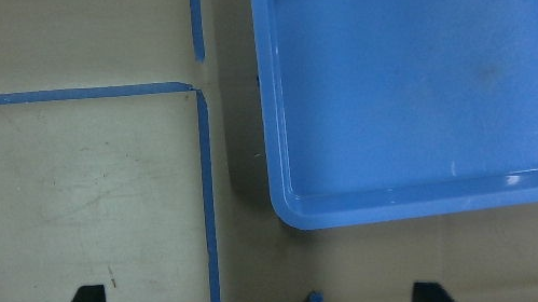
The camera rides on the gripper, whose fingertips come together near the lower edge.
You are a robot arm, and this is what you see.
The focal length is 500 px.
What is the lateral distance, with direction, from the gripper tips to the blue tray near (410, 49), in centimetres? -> right by 17.2
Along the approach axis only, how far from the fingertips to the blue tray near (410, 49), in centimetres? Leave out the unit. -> 35.2
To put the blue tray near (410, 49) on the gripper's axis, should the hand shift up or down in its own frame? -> up
